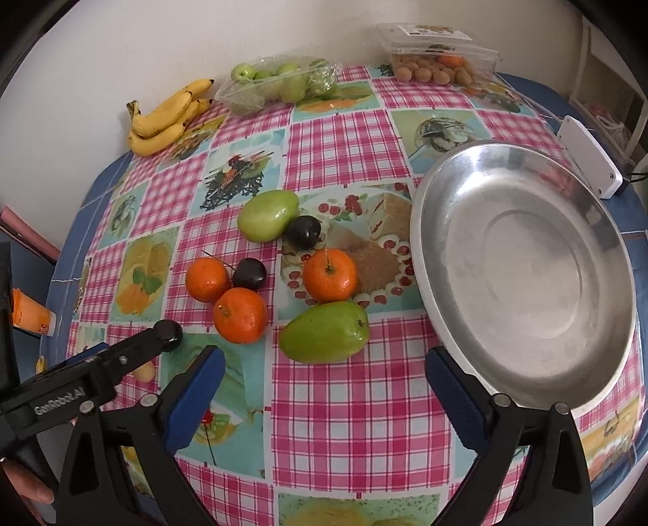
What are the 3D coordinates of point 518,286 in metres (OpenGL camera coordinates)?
(0.152, -0.007, -0.149)

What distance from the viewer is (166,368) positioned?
0.189 meters

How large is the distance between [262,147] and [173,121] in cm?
25.3

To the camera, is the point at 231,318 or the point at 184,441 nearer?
the point at 184,441

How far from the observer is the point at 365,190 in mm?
211

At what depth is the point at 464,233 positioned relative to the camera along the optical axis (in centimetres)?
17.4

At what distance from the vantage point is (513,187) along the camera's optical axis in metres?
0.175

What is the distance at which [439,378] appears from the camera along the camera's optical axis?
0.090 meters

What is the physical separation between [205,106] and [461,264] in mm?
523

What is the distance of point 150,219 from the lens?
0.281 meters

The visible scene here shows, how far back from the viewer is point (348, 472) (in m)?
0.129

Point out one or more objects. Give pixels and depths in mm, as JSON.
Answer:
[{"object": "smooth green mango", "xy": [324, 332], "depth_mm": 140}, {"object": "round tabletop", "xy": [332, 134], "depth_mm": 253}]

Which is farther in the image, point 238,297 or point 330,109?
point 330,109

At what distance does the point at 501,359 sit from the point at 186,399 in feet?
0.604

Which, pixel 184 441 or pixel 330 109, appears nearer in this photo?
pixel 184 441

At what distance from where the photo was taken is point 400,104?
0.251 meters

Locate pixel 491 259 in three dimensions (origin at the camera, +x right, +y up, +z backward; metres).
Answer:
(0.132, 0.014, -0.162)

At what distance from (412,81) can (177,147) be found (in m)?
0.419
